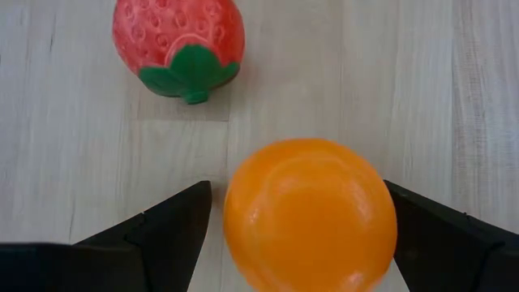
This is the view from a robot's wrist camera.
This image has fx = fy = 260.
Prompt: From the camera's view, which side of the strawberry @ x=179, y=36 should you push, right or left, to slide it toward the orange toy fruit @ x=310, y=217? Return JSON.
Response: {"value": "left"}

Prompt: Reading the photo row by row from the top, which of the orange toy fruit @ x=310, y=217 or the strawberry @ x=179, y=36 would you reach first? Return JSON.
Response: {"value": "the strawberry"}

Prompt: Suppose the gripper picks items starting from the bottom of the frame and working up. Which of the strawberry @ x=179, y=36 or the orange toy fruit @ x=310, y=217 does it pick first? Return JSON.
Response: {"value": "the orange toy fruit"}

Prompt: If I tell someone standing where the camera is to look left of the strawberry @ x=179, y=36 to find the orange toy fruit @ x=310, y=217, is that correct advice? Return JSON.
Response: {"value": "no"}

